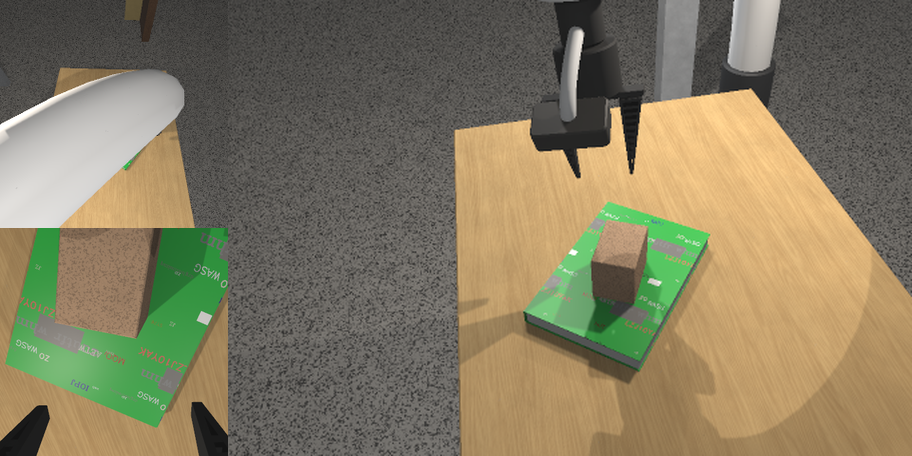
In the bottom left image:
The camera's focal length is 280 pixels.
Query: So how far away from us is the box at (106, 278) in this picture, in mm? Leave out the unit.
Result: 143
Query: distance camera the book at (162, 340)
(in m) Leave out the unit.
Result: 0.205
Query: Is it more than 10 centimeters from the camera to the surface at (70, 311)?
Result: Yes.
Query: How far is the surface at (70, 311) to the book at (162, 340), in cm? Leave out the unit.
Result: 8.0
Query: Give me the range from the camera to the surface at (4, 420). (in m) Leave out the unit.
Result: 0.287
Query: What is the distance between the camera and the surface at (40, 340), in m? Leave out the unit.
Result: 0.228
